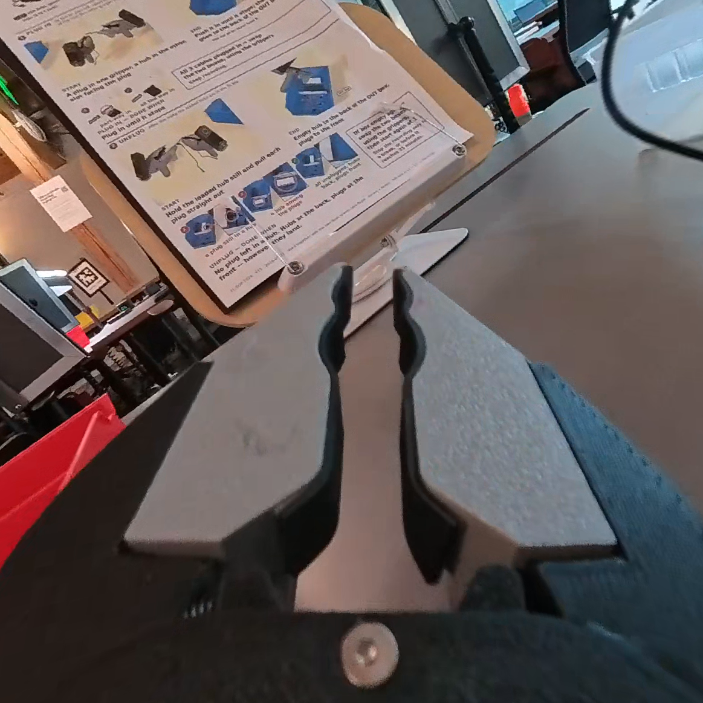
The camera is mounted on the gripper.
**Question:** Along the viewing direction, how far away is the point at <665, 162> (inches)? Answer in JSON.
**Answer:** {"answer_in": 15.0}

**Question:** Taking 90 inches as the threshold, is the point at <83, 213> beyond it from the camera? Answer in JSON.
**Answer:** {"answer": true}

**Question:** Camera-to-point at <159, 47> range (inches)? Answer in JSON.
**Answer:** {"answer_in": 17.8}

**Question:** What depth does the camera see the point at <683, 274> at (inches)? Answer in JSON.
**Answer:** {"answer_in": 10.1}

**Question:** Find the difference in distance from the camera, the point at <470, 66> versus the point at <365, 607>. Use inches. Answer in JSON.
**Answer:** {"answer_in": 28.7}

**Question:** The point at <109, 160> is less than 20 inches from camera, true? Answer in JSON.
**Answer:** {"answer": true}

